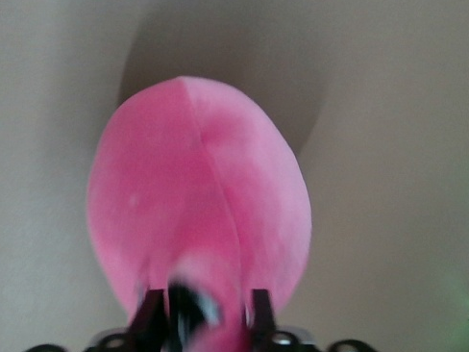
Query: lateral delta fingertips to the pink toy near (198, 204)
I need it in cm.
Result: left by 0.4
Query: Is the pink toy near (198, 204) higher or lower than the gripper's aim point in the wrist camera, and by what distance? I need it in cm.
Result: up by 4.4
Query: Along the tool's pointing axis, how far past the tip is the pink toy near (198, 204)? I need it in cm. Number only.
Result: 1.2
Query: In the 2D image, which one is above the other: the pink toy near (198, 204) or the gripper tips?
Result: the pink toy near (198, 204)
